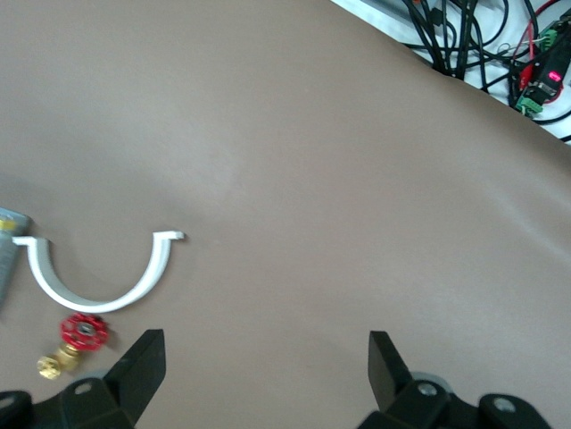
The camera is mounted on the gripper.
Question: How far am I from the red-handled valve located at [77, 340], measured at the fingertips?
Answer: Something like 319 millimetres.

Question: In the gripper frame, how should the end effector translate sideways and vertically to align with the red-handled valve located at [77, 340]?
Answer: The in-plane displacement from the gripper axis to the red-handled valve located at [77, 340] amounts to 224 millimetres to the left and 91 millimetres down.

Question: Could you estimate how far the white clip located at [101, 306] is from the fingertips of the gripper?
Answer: About 322 millimetres from the white clip located at [101, 306].

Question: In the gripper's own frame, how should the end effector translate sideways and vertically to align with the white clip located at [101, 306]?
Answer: To center the white clip located at [101, 306] on the tool axis, the gripper moves 211 millimetres to the left and 62 millimetres down.

